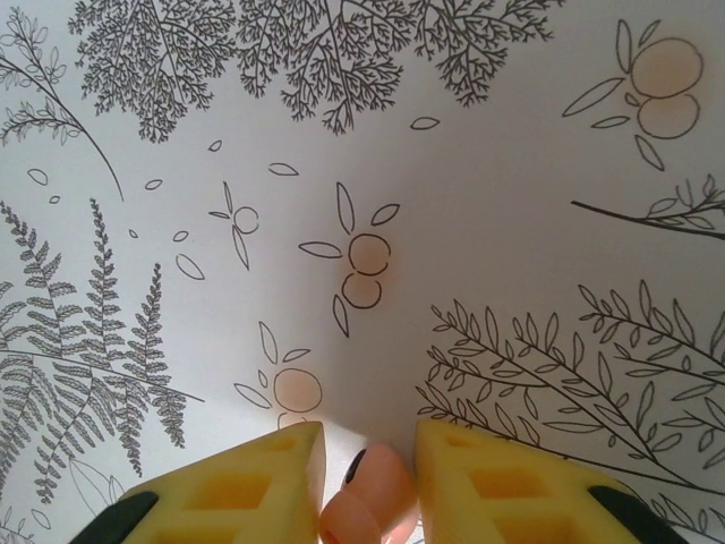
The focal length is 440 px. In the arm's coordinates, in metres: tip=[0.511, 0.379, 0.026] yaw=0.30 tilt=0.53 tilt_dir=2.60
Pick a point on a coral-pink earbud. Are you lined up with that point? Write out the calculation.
Coral-pink earbud: at (374, 509)
Spot straight below the gripper: (373, 437)
Error right in the image ~ 0.003 m
Error up in the image ~ -0.010 m
Image right, in the arm's axes = (cos(yaw), sin(yaw)) = (cos(0.30), sin(0.30)) = (0.955, 0.296)
Image up, in the arm's axes = (-sin(yaw), cos(yaw)) = (-0.296, 0.955)
Move = error right * image right + error up * image up = 0.003 * (0.955, 0.296) + (-0.010) * (-0.296, 0.955) = (0.006, -0.009) m
New position = tip + move = (0.511, 0.379) + (0.006, -0.009) = (0.517, 0.370) m
Length of the move = sqrt(0.006**2 + (-0.009)**2) = 0.011 m
Lined up (within 0.02 m)? 0.011 < 0.02, so yes
